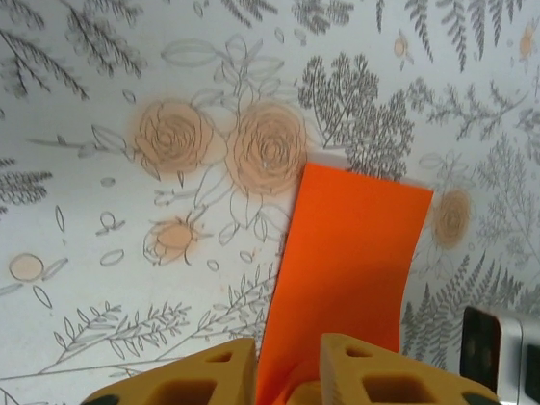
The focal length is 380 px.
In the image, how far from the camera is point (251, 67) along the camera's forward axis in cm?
15.2

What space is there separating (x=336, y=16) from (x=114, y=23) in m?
0.094

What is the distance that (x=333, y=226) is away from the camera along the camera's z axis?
0.185 meters

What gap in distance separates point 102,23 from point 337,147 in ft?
0.357

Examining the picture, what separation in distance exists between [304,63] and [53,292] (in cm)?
13.2

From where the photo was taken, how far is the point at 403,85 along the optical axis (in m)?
0.198

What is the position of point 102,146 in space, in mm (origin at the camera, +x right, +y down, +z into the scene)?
(-56, -19, 129)

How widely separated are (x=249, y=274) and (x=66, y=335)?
0.074 meters

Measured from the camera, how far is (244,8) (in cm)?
14.6

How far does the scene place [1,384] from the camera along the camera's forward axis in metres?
0.126

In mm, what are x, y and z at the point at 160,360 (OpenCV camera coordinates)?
(-45, 65, 154)

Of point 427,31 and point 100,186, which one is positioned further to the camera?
point 427,31

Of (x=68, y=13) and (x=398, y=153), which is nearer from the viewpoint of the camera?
(x=68, y=13)

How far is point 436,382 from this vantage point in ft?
0.214

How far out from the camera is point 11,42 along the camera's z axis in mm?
112

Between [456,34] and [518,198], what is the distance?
0.146 meters

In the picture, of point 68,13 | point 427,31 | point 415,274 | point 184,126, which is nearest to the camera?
point 68,13

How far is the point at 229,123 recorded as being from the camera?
15.1 centimetres

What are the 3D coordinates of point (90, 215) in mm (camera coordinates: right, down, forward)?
(-62, 5, 131)

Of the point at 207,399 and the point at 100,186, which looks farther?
the point at 100,186

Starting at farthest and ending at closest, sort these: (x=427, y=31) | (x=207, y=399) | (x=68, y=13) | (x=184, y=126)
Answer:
1. (x=427, y=31)
2. (x=184, y=126)
3. (x=68, y=13)
4. (x=207, y=399)

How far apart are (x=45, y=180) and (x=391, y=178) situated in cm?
16.2

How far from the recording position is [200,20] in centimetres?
13.9
